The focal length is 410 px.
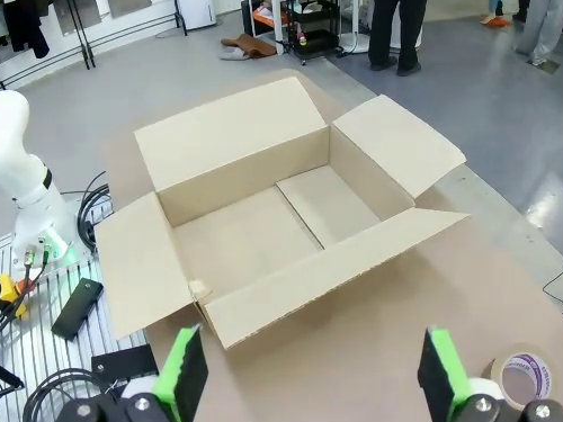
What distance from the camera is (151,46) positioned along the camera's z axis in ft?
11.94

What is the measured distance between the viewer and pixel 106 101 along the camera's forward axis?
2.92 meters

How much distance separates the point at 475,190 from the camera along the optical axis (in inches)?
77.87

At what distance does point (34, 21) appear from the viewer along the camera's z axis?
287.5cm

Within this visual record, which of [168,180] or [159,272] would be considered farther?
[168,180]

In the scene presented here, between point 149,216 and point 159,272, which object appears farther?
point 149,216

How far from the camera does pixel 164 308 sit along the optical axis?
0.50 metres

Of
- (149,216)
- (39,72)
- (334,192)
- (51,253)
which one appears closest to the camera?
(149,216)

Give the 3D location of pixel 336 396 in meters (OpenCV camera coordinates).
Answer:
(0.073, 0.251, 0.501)

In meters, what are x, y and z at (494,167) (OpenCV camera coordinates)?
(1.237, -0.264, 2.104)

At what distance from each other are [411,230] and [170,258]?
1.089 ft

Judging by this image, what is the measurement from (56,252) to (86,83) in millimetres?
2946

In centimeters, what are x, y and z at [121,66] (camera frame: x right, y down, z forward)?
(-149.2, -134.4, 337.8)

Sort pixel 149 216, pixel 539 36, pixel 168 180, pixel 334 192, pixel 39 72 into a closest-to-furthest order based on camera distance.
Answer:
pixel 149 216, pixel 168 180, pixel 334 192, pixel 539 36, pixel 39 72

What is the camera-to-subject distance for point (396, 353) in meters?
0.54

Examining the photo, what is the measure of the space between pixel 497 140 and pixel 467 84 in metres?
0.71

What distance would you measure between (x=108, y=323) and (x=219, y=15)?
407.6 centimetres

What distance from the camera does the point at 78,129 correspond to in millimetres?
2671

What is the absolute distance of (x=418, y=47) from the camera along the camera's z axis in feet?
10.56

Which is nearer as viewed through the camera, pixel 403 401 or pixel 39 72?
pixel 403 401

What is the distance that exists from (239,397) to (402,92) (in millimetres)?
2607

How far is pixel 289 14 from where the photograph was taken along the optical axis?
285.9cm

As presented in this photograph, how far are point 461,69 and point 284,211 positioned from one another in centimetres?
289.1
